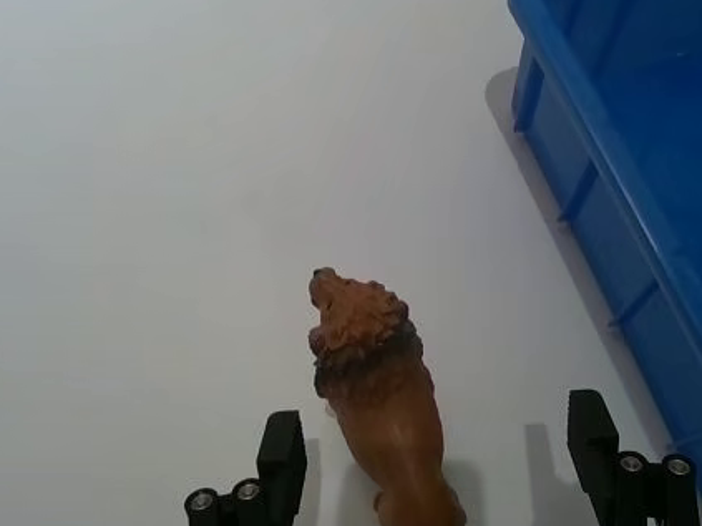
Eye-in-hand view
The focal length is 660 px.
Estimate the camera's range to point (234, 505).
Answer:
Close to 16.0 cm.
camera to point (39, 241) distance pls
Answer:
Depth: 25.3 cm.
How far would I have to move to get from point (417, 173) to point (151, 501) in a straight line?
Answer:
My estimate is 14.8 cm.
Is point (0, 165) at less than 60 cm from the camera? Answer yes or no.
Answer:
Yes
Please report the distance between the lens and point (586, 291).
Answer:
Looks like 24.0 cm.
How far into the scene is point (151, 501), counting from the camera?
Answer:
The camera is 21.7 cm from point (151, 501).
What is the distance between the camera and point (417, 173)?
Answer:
Its depth is about 26.1 cm.
